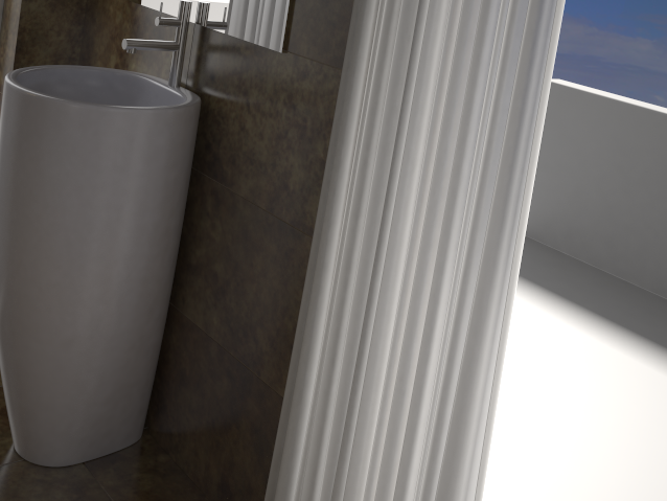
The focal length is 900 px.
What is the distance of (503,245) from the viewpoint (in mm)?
1504

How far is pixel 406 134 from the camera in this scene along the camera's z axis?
1648mm

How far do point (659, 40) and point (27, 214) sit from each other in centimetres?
1440

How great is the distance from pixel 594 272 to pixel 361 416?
2.84 metres

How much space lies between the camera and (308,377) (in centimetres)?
191

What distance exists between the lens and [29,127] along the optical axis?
195 cm

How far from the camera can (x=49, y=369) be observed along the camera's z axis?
216cm

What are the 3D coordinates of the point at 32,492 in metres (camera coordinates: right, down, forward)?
(-0.68, 0.52, 2.24)

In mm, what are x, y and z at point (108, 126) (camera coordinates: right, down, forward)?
(-483, -260, 1932)

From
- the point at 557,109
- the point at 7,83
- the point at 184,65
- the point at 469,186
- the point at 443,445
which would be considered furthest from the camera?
the point at 557,109

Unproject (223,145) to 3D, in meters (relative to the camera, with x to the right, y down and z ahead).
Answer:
(-0.26, -0.24, 2.15)

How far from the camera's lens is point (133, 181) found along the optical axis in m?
2.01

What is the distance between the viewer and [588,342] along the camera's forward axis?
3.60 meters

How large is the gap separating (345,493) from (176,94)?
96 centimetres

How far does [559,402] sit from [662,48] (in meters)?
13.0

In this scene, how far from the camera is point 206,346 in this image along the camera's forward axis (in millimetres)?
2279

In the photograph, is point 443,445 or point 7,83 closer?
point 443,445

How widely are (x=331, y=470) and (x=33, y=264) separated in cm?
77

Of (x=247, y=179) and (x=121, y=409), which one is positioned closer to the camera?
(x=247, y=179)

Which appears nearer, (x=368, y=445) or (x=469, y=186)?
(x=469, y=186)

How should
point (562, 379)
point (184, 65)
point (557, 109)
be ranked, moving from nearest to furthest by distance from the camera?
point (184, 65) < point (562, 379) < point (557, 109)

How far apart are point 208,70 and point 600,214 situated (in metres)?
2.72

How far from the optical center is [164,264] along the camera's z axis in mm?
2193
